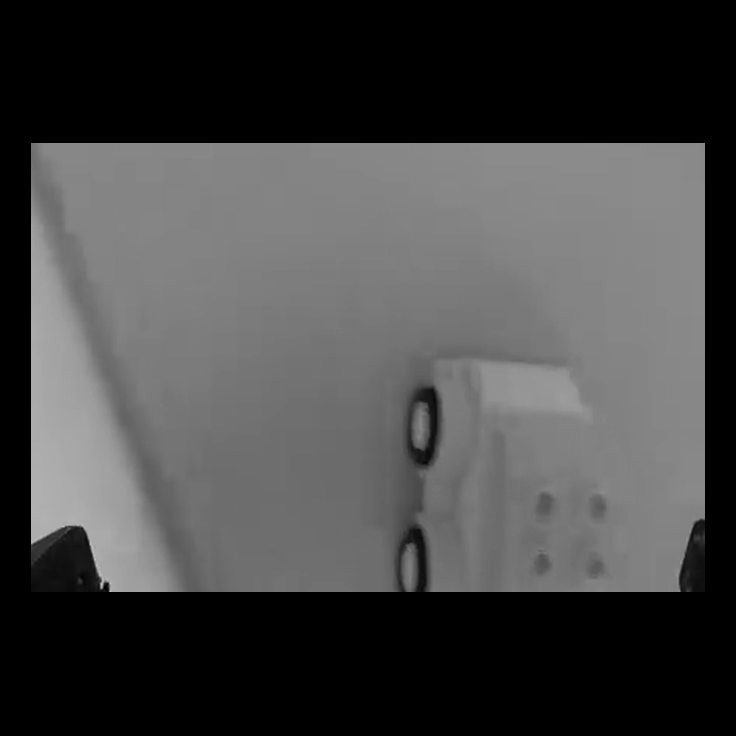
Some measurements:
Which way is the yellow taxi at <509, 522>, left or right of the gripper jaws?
Right
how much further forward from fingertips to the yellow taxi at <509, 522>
~2.4 inches
